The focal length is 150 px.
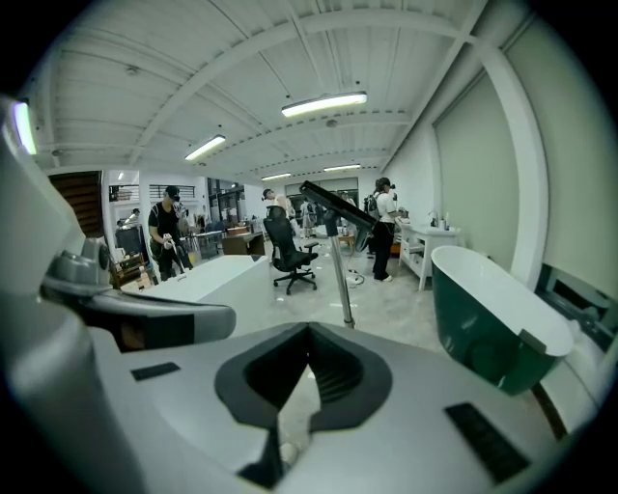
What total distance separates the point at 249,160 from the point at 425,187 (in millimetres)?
4652

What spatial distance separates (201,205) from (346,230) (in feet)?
17.71

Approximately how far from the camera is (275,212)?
65.96 inches

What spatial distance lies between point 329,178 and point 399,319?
4.63 m

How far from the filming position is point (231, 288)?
105.7 centimetres

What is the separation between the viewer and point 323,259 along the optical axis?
3.30m

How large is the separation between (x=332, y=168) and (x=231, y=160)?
321.9 centimetres

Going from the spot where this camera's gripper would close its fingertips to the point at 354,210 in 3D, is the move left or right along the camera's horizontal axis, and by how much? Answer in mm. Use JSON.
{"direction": "right", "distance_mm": 148}

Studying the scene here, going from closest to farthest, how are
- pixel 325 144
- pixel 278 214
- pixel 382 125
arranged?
pixel 278 214 < pixel 382 125 < pixel 325 144

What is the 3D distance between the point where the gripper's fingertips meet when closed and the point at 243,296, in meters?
1.29

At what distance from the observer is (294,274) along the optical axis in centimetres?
210.6

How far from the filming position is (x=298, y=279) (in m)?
2.31

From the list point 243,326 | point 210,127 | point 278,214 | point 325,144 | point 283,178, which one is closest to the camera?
point 243,326

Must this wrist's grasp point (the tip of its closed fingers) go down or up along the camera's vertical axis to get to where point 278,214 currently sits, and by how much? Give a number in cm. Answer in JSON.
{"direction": "up", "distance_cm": 45.5}

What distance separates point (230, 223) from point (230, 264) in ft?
12.97

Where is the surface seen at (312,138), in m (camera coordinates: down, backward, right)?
(-2.740, -3.119, 0.057)

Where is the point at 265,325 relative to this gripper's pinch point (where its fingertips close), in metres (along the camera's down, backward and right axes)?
(0.710, -1.209, -0.438)

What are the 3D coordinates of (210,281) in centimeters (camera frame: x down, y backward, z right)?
(26.9, -105.7, -81.8)

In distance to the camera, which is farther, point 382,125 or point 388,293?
point 382,125

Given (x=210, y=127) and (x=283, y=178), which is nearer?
(x=210, y=127)

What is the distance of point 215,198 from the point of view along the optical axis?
15.165 ft

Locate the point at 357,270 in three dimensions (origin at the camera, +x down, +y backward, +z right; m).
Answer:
(0.389, -2.500, 0.844)

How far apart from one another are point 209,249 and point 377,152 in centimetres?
610.3

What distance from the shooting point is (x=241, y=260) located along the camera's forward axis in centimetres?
163.6

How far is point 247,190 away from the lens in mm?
4569

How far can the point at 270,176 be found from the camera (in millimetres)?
4731

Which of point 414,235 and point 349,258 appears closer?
point 414,235
